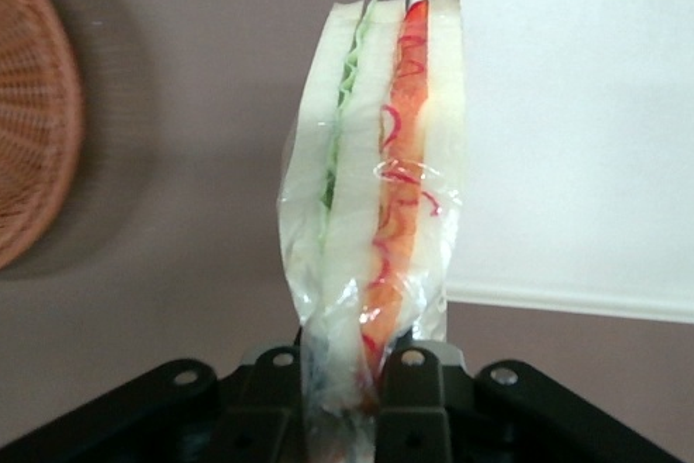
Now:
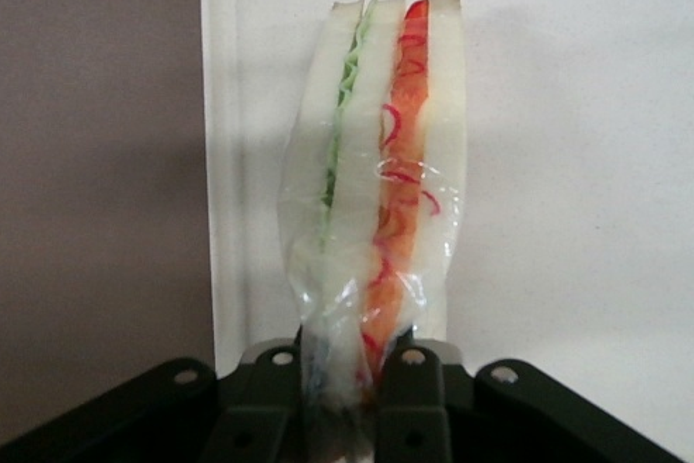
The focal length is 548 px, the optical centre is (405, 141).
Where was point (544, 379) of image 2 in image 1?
on the gripper
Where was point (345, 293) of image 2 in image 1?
moved
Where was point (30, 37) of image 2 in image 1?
[304, 36]
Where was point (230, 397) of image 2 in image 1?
on the gripper
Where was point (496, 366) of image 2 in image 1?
on the gripper
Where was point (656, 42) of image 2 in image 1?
[642, 68]
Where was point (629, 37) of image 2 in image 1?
[628, 64]
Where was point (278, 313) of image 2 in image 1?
hidden
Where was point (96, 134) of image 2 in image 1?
hidden
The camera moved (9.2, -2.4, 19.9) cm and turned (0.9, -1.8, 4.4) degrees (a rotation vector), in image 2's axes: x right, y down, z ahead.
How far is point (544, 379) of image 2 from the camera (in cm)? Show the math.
Match in image 1: it moves with the camera, so can't triangulate
Depth by eye ≈ 10.9 cm
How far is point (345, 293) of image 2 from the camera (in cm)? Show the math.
Match in image 1: it moved, so can't triangulate
Depth by eye ≈ 12.8 cm
